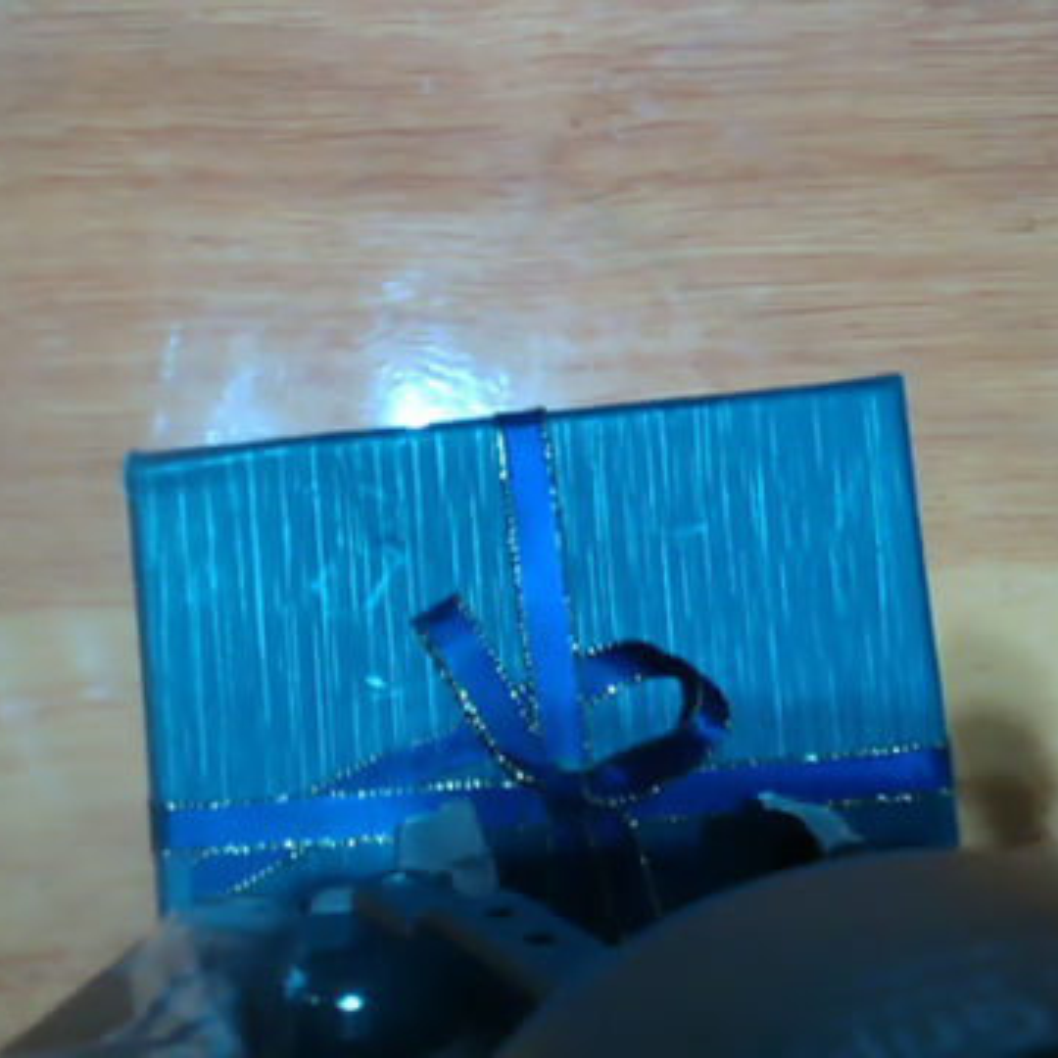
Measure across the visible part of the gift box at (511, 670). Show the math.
True size ≈ 14.7 cm
Edge pixels: (149, 706), (930, 630)
Size in the image = sqrt((930 - 149)^2 + (706 - 630)^2) = 785 px
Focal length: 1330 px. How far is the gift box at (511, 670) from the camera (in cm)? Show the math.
Distance = focal length * true size / size in the image = 1330 * 14.7 / 785 = 24.9 cm
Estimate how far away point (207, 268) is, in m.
0.338
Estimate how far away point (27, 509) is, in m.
0.336
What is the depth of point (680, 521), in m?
0.250
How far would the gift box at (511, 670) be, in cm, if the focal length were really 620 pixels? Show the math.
Distance = focal length * true size / size in the image = 620 * 14.7 / 785 = 11.6 cm
